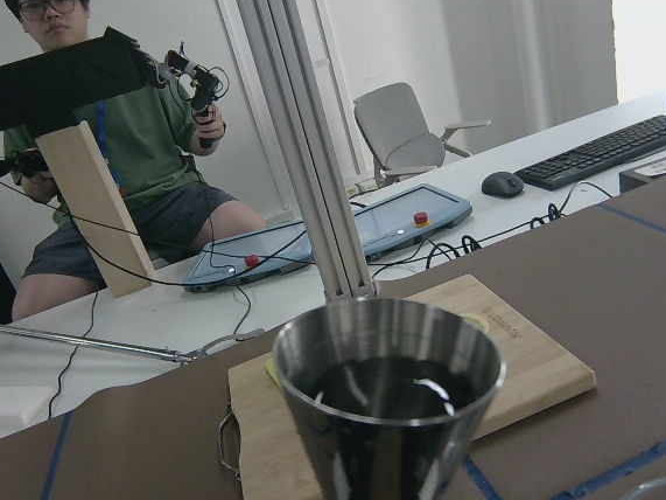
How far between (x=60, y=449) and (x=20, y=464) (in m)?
0.047

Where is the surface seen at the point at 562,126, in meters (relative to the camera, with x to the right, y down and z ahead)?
(0.649, -0.348, 1.523)

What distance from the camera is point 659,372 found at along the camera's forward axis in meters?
0.488

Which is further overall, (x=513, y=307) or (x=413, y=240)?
(x=413, y=240)

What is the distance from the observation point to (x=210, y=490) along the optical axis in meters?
0.515

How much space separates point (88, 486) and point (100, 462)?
1.25 inches

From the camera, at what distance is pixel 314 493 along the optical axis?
0.456 metres

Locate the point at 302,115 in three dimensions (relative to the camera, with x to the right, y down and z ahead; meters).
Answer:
(-0.035, -0.157, 0.630)

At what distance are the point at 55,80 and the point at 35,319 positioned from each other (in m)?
0.572

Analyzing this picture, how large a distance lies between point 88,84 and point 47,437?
745mm

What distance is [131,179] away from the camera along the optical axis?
1.574 meters

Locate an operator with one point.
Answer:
(116, 168)

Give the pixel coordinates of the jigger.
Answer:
(388, 426)

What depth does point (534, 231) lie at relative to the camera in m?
0.789

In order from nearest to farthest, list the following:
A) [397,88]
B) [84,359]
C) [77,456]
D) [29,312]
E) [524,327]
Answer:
1. [524,327]
2. [77,456]
3. [84,359]
4. [29,312]
5. [397,88]

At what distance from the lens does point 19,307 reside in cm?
138.5

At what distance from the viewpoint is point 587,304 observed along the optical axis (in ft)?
1.988

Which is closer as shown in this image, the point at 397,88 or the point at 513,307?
the point at 513,307

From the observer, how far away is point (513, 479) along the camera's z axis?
433 mm
